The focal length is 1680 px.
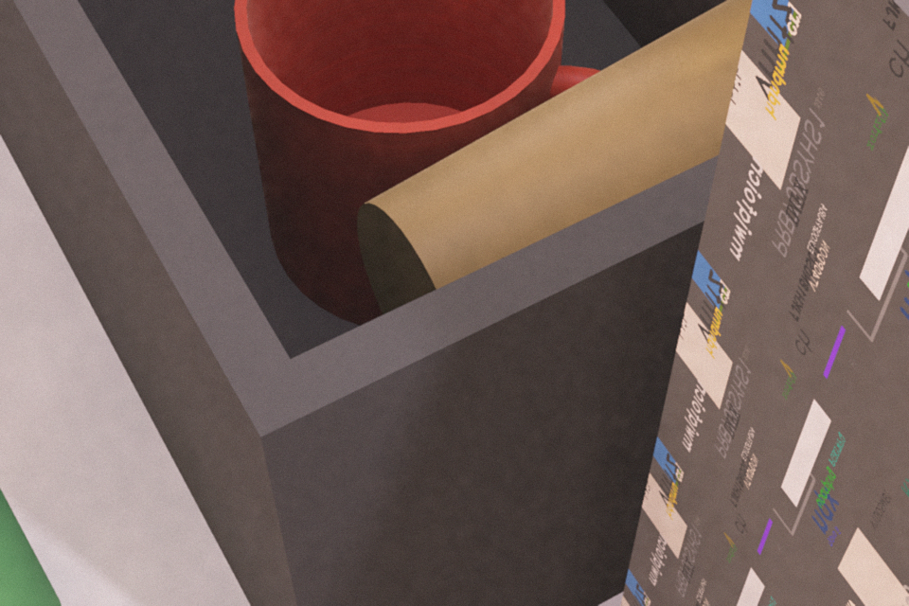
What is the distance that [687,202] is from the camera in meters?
0.298

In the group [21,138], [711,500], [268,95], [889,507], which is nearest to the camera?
[889,507]

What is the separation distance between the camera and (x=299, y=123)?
410mm

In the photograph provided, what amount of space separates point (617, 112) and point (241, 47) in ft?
0.336

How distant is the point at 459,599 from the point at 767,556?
116mm

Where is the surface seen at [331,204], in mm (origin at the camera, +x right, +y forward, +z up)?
(-31, 432, 25)

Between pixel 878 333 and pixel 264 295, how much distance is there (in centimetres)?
29.3

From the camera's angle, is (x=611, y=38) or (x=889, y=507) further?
(x=611, y=38)

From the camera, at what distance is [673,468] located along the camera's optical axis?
30.2 cm

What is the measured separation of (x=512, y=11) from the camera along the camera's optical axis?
1.513ft

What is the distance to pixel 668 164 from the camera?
361 millimetres

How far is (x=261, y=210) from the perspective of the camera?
0.501 m

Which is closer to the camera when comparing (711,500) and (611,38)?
(711,500)

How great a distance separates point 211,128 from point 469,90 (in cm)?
8.0

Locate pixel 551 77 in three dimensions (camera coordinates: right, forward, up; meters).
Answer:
(0.024, 0.422, 0.057)

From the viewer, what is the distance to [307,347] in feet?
1.561

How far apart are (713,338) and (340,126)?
16.3 centimetres

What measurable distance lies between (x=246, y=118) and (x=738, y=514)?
0.276m

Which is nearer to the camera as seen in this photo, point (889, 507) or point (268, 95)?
point (889, 507)

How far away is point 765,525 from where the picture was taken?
0.275m

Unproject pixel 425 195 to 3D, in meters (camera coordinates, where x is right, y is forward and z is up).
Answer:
(-0.006, 0.361, 0.023)

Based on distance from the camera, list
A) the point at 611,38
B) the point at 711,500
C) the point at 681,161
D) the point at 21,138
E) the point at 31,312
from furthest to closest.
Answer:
the point at 611,38
the point at 31,312
the point at 21,138
the point at 681,161
the point at 711,500

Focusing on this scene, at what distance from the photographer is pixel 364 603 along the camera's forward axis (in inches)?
13.89
